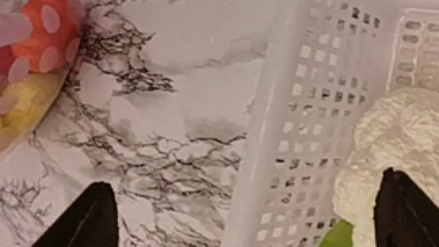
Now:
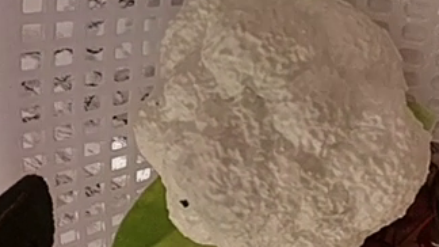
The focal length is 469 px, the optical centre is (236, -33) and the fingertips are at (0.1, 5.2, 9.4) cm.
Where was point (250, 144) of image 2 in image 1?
out of view
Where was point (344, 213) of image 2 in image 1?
out of view
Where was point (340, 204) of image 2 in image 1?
out of view
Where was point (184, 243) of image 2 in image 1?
out of view
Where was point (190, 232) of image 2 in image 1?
out of view
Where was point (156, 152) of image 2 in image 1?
[368, 189]
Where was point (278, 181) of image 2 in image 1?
out of view
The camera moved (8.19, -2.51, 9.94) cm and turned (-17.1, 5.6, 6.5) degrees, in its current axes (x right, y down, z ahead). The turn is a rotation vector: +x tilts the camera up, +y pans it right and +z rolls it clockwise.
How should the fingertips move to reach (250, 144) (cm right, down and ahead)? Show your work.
Match in image 1: out of view, so can't triangulate
Depth by eye ~ 13.1 cm
Right of the camera ~ 0.4 cm
Down from the camera ~ 5.2 cm
Offset = (right, down, depth) - fingertips = (0.4, 5.2, 13.1) - (0.1, 5.2, 9.4) = (0.3, 0.0, 3.7) cm
Between the fingers? no
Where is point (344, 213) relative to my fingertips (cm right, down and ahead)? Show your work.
Match in image 1: out of view, so can't triangulate
Depth by eye ~ 12.6 cm
Right of the camera ~ 3.3 cm
Down from the camera ~ 7.4 cm
Offset = (right, down, depth) - fingertips = (3.3, 7.4, 12.6) - (0.1, 5.2, 9.4) = (3.2, 2.2, 3.2) cm
Between the fingers? no
